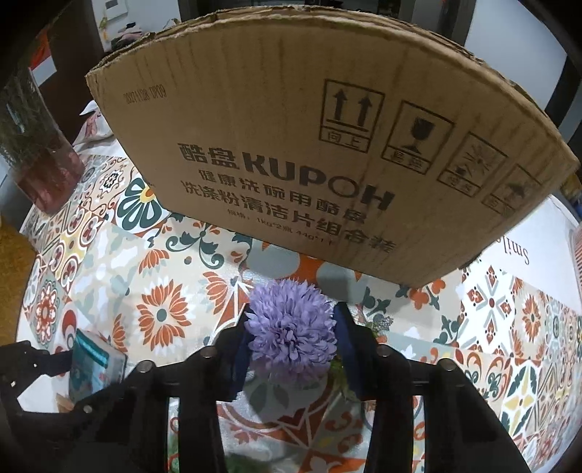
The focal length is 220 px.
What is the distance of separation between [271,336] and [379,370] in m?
0.06

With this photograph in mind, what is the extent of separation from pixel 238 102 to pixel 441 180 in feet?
0.24

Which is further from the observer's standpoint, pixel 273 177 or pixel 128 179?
pixel 128 179

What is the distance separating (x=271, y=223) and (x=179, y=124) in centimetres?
8.0

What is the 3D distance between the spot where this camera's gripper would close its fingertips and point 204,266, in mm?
83

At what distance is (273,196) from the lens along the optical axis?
4.29 inches

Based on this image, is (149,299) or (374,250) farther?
(149,299)

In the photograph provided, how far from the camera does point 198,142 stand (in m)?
0.09

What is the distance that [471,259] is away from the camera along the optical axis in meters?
0.09

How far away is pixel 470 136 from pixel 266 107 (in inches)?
2.51

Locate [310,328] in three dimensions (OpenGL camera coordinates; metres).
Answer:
(0.008, -0.039, -0.108)

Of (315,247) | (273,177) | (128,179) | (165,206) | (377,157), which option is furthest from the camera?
(128,179)

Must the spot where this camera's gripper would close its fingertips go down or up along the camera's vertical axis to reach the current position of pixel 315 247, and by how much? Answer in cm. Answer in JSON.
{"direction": "up", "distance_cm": 3.8}

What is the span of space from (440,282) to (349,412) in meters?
0.13

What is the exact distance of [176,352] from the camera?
5.33 inches

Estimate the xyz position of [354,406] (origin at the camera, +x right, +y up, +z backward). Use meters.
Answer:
(0.041, -0.106, -0.122)

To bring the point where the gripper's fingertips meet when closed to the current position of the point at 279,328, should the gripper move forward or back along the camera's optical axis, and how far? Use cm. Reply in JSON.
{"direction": "back", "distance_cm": 2.2}

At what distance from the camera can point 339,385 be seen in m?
0.13

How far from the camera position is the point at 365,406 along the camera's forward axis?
121 mm

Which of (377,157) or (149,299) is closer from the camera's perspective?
(377,157)

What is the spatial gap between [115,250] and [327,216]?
0.20 m

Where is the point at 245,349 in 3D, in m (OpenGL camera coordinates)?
(-0.023, -0.047, -0.098)

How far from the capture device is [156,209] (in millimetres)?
191

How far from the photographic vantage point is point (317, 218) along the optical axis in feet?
0.37

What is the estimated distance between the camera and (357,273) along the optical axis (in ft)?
0.54

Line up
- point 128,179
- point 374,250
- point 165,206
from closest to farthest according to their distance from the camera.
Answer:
point 374,250, point 165,206, point 128,179

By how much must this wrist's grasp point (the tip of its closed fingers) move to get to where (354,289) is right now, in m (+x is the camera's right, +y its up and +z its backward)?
(0.043, 0.008, -0.029)
